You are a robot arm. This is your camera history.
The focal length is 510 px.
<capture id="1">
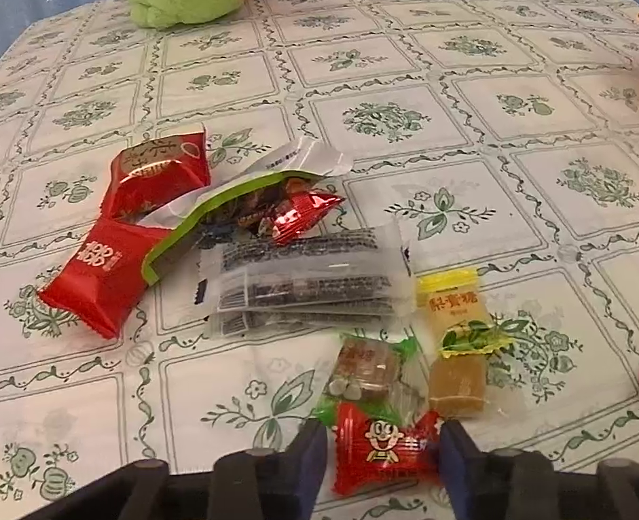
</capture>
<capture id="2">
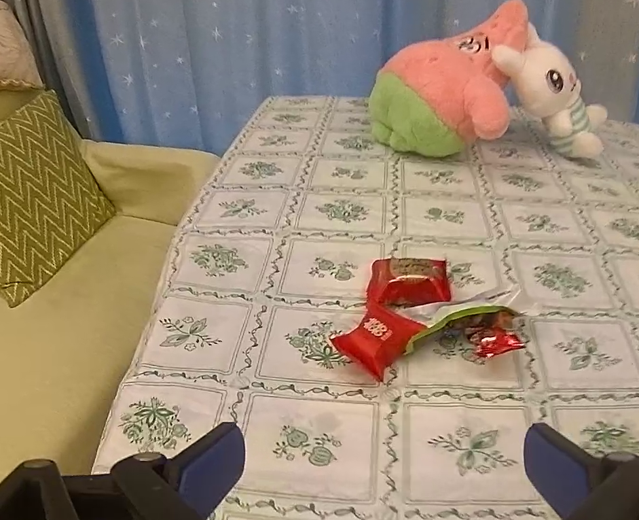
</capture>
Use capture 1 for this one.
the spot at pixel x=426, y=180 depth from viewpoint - 267 mm
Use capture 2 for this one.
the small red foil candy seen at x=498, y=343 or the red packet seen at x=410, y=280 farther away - the red packet
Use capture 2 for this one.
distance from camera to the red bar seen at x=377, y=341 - 333 mm
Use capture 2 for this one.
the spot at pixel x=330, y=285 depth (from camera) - 420 mm
